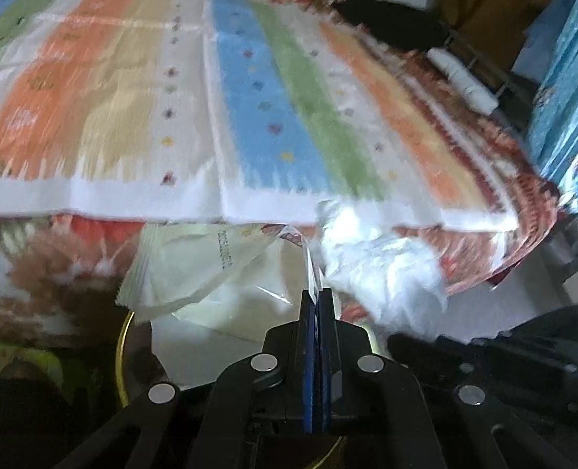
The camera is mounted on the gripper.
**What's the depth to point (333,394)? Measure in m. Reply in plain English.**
The camera is separated from point (333,394) by 0.071 m.

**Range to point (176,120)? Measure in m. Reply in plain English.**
Relative to the camera, point (176,120) sits at a depth of 0.358 m.

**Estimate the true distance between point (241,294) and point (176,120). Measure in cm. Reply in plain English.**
The distance separating point (241,294) and point (176,120) is roughly 29.0 cm.

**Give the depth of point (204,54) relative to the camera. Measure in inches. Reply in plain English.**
In this image, the depth of point (204,54) is roughly 19.0 in.

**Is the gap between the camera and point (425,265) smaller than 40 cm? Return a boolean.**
true

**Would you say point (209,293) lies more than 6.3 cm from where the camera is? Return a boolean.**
true

